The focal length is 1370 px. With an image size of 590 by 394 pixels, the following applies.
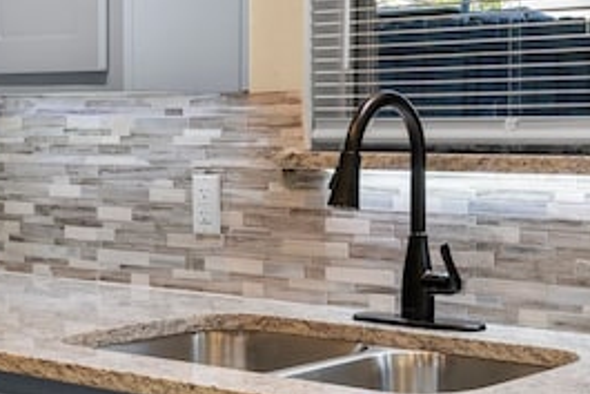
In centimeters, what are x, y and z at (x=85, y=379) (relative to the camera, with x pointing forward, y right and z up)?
(201, -30, -26)

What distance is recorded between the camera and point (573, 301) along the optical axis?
226cm

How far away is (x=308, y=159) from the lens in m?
2.58

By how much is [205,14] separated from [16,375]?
0.82m

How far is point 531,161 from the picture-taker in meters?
2.23

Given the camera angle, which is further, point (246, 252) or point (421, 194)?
point (246, 252)

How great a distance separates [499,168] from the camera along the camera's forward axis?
7.41 ft

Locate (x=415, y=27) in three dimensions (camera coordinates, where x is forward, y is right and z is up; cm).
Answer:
(251, 22, 31)

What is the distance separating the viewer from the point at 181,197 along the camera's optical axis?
2855 millimetres

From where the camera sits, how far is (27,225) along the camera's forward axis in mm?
3172

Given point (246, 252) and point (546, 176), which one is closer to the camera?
point (546, 176)

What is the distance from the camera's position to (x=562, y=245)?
2.27 meters

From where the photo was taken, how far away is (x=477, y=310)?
239 centimetres

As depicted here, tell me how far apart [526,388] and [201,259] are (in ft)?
3.81

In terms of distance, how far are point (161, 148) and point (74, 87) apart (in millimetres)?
341

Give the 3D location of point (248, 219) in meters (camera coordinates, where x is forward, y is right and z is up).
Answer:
(2.74, -0.09, -0.04)

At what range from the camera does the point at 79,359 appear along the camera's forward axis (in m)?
2.07

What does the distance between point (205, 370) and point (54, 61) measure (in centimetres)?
87

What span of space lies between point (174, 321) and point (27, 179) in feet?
2.77

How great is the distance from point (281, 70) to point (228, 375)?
91cm
